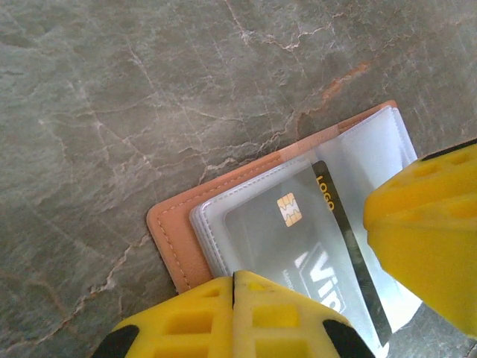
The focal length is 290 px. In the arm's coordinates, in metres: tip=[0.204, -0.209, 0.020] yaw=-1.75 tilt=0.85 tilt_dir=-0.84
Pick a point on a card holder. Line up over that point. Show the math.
Card holder: at (173, 242)
Spot straight below the gripper: (220, 283)
Gap right in the picture ≈ -0.018 m
Gap up in the picture ≈ 0.015 m
Picture right, in the arm's axes = (cos(yaw), sin(yaw)) = (cos(-1.75), sin(-1.75)) = (-0.178, -0.984)
Picture up, in the arm's axes = (-sin(yaw), cos(yaw)) = (0.984, -0.178)
Move = gap right × picture right + gap up × picture up = -0.018 × (-0.178, -0.984) + 0.015 × (0.984, -0.178) = (0.018, 0.015) m
Goal = tip + move = (0.204, -0.209) + (0.018, 0.015) = (0.222, -0.194) m
Distance to move = √(0.018² + 0.015²) = 0.023 m
Lined up before moving (within 0.02 m)? 0.023 ≥ 0.02, so no
